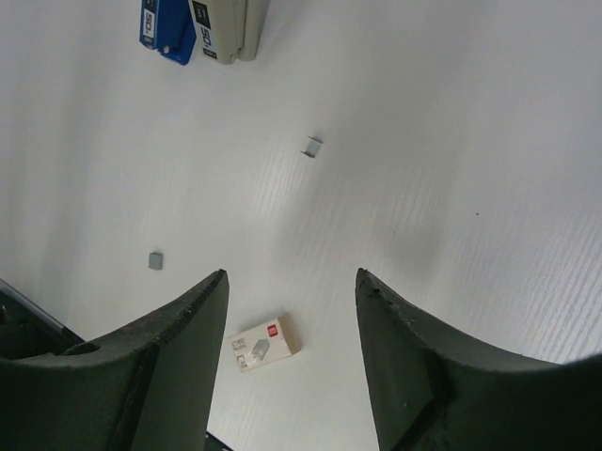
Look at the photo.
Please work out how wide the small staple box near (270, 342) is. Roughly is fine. I'd say 3 centimetres.
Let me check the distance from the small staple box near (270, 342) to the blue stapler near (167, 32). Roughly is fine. Straight line: 27 centimetres.
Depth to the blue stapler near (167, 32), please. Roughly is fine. Approximately 30 centimetres.
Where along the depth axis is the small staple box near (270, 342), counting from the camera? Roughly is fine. Around 28 centimetres.
